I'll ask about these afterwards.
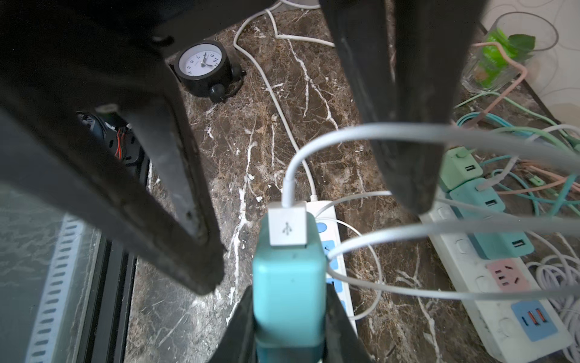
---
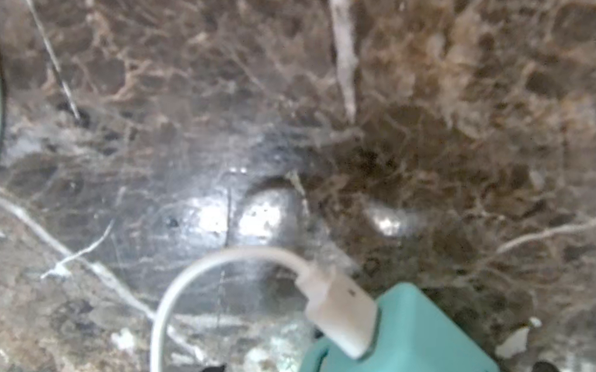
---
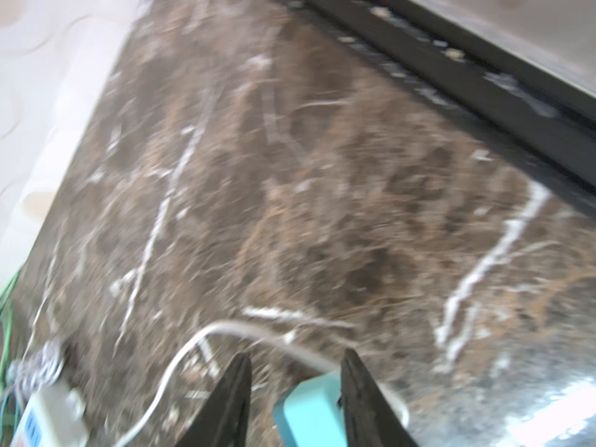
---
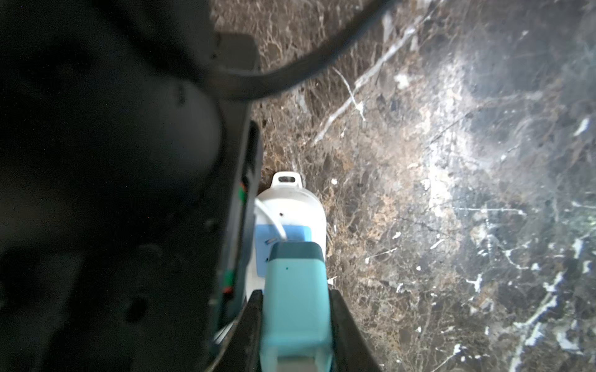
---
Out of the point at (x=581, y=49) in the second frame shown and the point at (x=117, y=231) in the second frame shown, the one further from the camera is the point at (x=117, y=231) in the second frame shown.
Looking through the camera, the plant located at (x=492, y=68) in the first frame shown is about 334 mm away.
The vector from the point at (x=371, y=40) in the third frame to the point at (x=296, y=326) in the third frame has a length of 192 mm.
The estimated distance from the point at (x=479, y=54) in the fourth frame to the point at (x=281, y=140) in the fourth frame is 120 mm.
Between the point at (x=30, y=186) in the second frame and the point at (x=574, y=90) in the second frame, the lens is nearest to the point at (x=574, y=90) in the second frame.
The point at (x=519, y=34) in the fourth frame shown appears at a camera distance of 111 mm.
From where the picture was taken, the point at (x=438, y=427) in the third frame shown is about 138 mm away.
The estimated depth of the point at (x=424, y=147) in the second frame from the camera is 78 mm.
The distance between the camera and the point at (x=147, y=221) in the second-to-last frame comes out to 249 mm.
